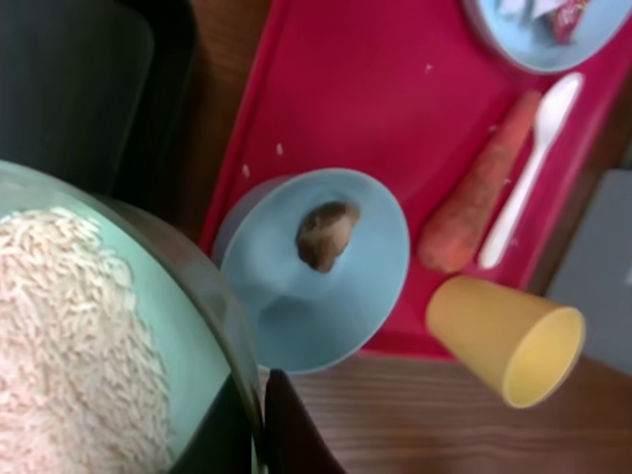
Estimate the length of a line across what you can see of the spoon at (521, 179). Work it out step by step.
Physical size ≈ 15.7 cm
Edge pixels: (481, 266), (571, 73)
Apparent size = √((571 - 481)² + (266 - 73)²) = 213 px
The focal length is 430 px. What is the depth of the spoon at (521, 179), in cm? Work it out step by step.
Depth = focal length · physical size / apparent size = 430 · 15.7 / 213 = 31.7 cm
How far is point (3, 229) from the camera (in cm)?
11.1
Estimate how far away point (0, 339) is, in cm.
11.0
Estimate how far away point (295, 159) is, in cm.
25.8
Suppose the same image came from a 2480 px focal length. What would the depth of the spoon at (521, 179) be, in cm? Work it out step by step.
Depth = focal length · physical size / apparent size = 2480 · 15.7 / 213 = 182.8 cm
